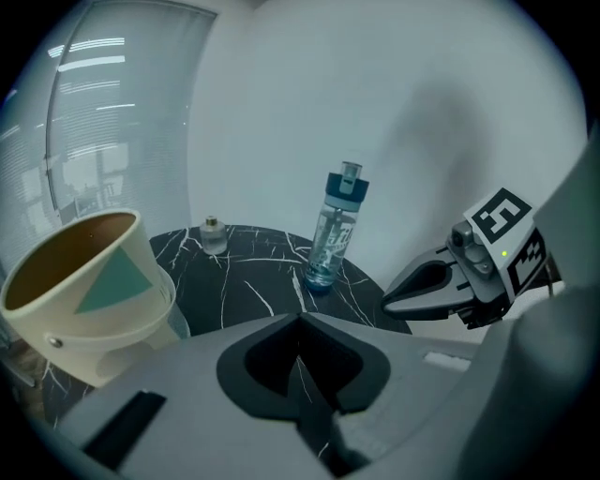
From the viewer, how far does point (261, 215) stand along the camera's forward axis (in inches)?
29.62

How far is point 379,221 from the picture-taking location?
0.442 m

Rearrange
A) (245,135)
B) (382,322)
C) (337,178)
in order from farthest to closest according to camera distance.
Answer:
(245,135)
(382,322)
(337,178)

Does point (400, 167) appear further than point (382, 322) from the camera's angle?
Yes

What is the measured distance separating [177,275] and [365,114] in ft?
2.343

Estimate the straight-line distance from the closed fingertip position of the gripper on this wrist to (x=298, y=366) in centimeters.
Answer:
14.2

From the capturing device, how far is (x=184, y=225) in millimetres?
1015

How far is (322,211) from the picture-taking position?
0.243m

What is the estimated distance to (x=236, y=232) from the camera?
47.8 cm

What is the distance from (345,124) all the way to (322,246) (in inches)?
18.28

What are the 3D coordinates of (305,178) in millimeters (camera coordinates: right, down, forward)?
(22, -260, 563)

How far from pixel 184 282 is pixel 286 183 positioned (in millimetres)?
544

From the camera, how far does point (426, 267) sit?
145mm

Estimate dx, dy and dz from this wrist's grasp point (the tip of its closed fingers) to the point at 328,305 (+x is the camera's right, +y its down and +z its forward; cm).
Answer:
(5.2, 8.1, 16.7)

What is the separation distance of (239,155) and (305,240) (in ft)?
2.037

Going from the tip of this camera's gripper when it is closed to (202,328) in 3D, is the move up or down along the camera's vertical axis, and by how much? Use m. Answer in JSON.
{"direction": "down", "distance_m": 0.091}

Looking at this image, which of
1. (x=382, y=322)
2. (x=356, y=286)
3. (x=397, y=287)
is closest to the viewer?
(x=397, y=287)

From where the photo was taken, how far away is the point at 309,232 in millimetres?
628

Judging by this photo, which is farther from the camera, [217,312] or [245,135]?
[245,135]

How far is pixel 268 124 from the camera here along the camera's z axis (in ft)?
1.839

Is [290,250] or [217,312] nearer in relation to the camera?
[217,312]

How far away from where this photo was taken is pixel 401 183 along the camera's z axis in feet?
1.190

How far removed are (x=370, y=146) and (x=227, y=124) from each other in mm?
817

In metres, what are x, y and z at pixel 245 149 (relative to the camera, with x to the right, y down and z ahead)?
(-0.294, -0.491, 0.657)

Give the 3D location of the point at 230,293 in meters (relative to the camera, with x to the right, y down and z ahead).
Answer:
(-0.140, 0.108, 0.258)

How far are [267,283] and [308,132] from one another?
1.887 feet

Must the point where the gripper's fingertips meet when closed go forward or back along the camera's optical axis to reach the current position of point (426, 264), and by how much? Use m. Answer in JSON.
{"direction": "forward", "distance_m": 0.035}
